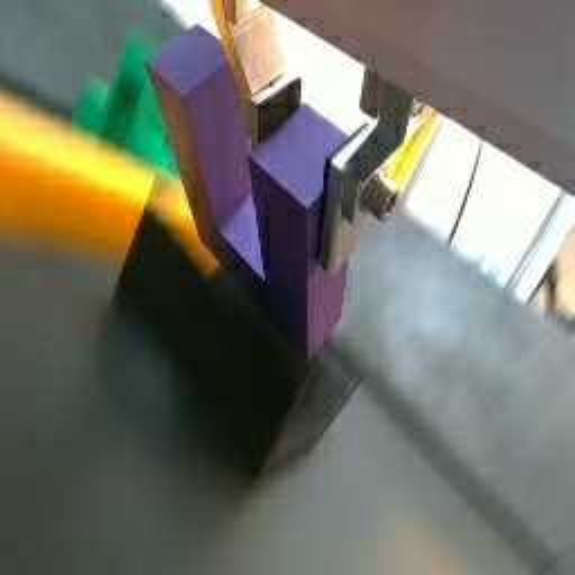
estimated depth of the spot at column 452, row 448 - 0.319 m.
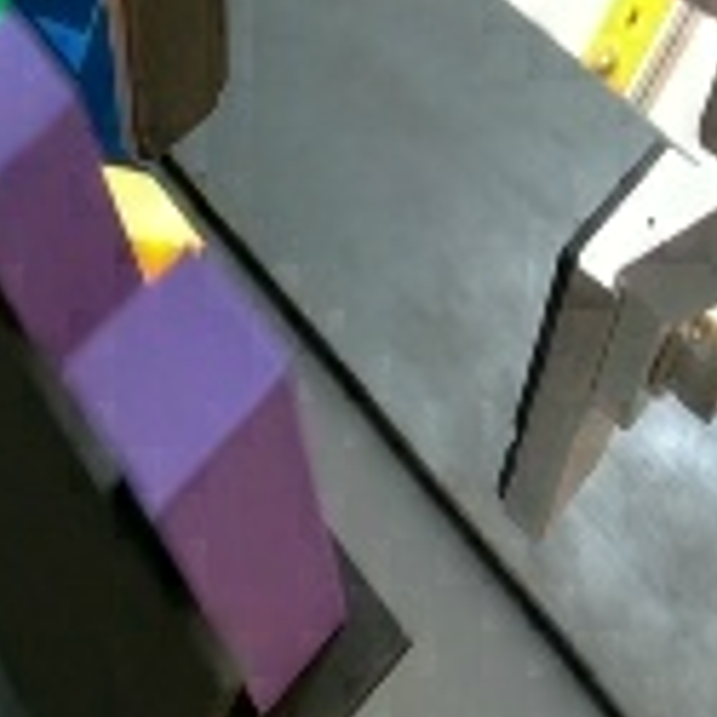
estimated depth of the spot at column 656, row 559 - 0.381 m.
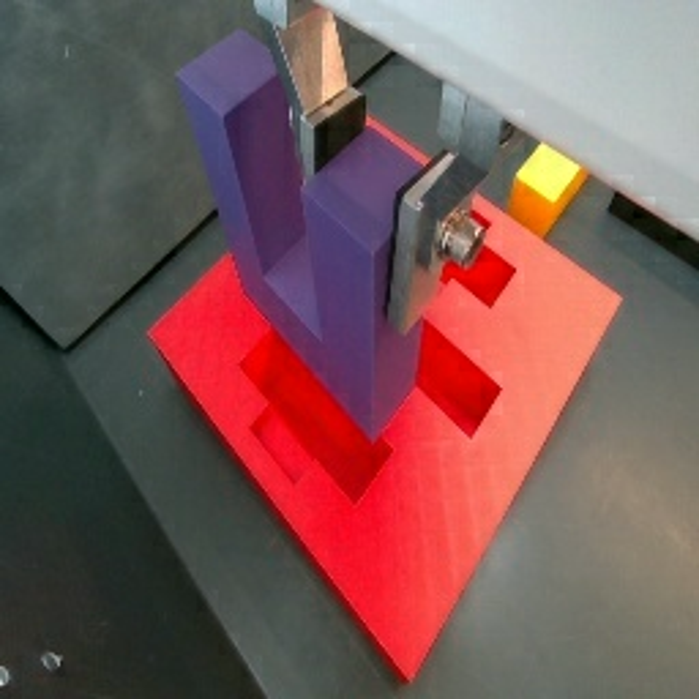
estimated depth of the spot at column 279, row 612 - 0.265 m.
